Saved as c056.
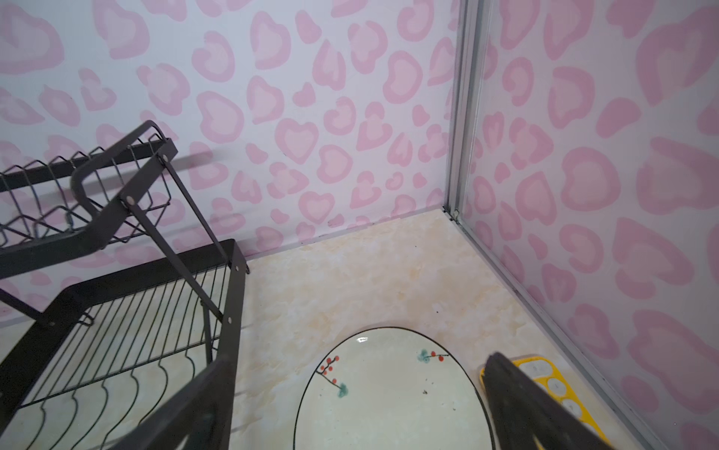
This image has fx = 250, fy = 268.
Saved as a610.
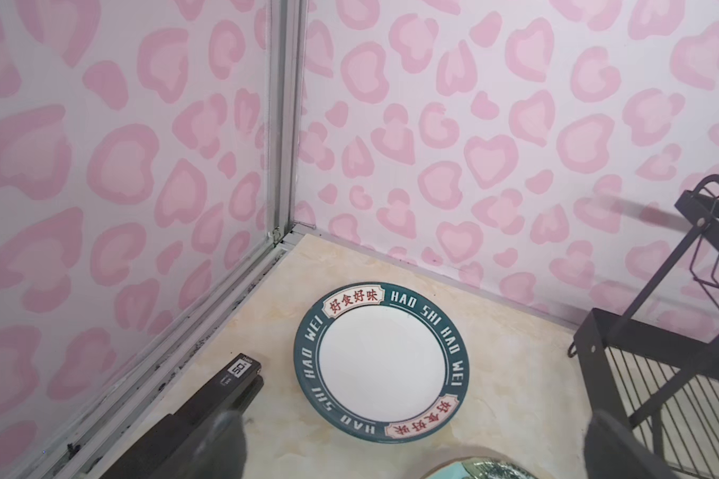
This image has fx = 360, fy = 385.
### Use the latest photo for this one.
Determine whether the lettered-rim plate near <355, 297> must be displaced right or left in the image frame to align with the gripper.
right

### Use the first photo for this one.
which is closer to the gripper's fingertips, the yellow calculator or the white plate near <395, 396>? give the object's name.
white plate

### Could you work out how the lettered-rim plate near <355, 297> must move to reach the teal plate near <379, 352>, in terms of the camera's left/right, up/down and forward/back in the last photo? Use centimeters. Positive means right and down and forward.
(+4, +5, -4)

